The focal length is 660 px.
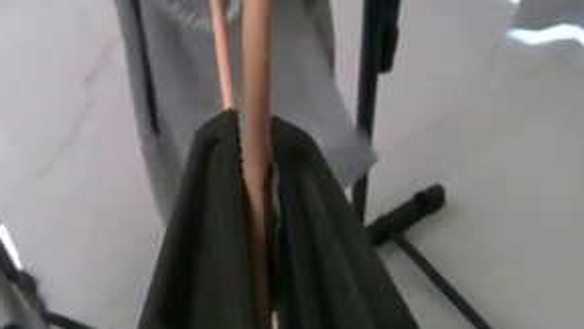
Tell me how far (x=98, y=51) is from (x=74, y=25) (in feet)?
0.44

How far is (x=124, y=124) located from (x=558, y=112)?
91.1 cm

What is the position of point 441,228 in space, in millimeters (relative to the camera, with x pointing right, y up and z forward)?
(268, -117, 1260)

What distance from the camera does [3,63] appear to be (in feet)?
5.10

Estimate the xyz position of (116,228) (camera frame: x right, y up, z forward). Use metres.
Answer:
(-0.352, -0.128, 1.272)

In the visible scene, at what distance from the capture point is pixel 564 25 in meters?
1.51

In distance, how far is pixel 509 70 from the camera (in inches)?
58.50

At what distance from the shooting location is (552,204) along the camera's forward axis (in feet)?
4.22

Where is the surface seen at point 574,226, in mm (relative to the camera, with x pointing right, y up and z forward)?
(500, -111, 1255)

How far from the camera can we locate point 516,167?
1.33 metres

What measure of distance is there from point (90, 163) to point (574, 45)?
1.08 metres

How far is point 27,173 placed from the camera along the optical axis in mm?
1355

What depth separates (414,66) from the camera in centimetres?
150.8

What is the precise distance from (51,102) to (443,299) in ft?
3.13

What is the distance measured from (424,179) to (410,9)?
494 millimetres

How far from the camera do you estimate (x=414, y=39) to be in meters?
1.56

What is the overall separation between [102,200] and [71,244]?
0.12 m

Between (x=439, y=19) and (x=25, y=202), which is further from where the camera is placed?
(x=439, y=19)

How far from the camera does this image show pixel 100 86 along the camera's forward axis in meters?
1.50
